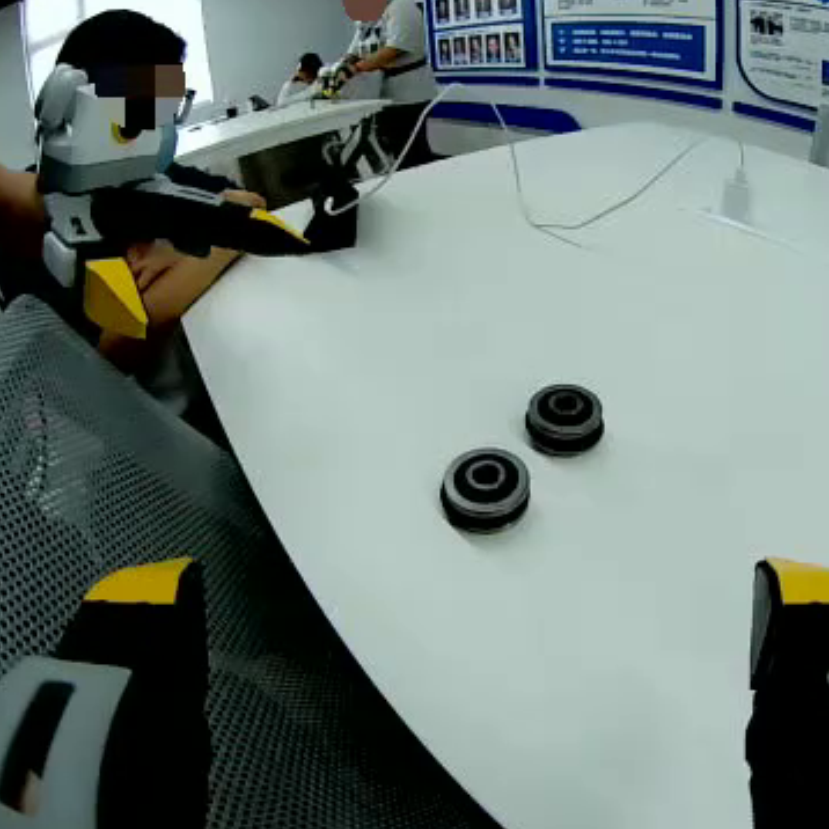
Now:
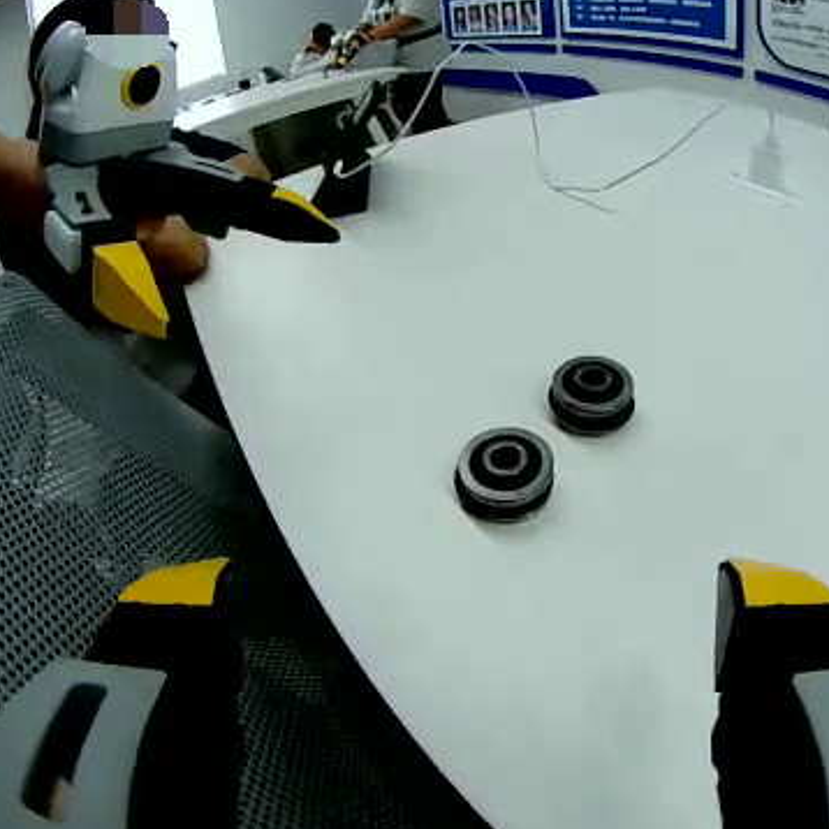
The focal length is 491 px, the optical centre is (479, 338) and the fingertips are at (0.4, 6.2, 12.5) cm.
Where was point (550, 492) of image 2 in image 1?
[527, 505]
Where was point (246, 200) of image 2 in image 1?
[227, 222]
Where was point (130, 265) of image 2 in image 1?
[117, 276]
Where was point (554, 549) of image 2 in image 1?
[536, 559]
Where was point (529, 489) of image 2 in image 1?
[507, 502]
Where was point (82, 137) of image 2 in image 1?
[77, 169]
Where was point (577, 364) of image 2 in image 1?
[551, 391]
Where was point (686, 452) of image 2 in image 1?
[658, 467]
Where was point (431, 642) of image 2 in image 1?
[423, 640]
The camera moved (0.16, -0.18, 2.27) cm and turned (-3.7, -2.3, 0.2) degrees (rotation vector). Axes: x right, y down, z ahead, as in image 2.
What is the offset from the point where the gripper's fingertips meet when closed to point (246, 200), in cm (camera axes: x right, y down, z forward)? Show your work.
Match in image 1: (227, 222)
Lens distortion: too large to triangulate
Depth by eye ≈ 22.4 cm
Right of the camera ≈ -11.9 cm
Down from the camera ≈ -7.1 cm
From the fingertips = (right, down, depth) - fingertips = (-11.9, -7.1, 22.4) - (0.4, 6.2, 12.5) = (-12.3, -13.3, 9.9) cm
Between the fingers? no
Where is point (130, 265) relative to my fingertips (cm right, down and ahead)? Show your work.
Match in image 1: (117, 276)
Lens distortion: too large to triangulate
Depth by eye ≈ 15.3 cm
Right of the camera ≈ -13.4 cm
Down from the camera ≈ -2.8 cm
From the fingertips = (right, down, depth) - fingertips = (-13.4, -2.8, 15.3) - (0.4, 6.2, 12.5) = (-13.8, -9.0, 2.8) cm
Between the fingers? no
